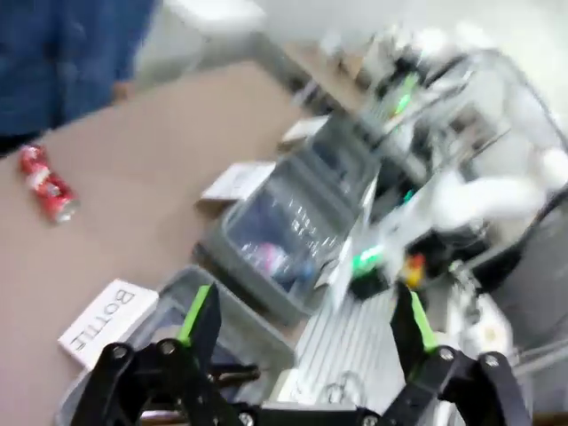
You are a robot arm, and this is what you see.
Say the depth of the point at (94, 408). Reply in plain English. 6.7 cm or so.
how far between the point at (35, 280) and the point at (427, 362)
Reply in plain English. It comes to 46.8 cm.
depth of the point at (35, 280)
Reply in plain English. 35.4 cm or so.
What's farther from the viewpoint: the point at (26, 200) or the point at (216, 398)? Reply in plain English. The point at (26, 200), I'd say.
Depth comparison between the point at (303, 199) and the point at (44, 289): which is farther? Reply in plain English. The point at (303, 199) is further away.
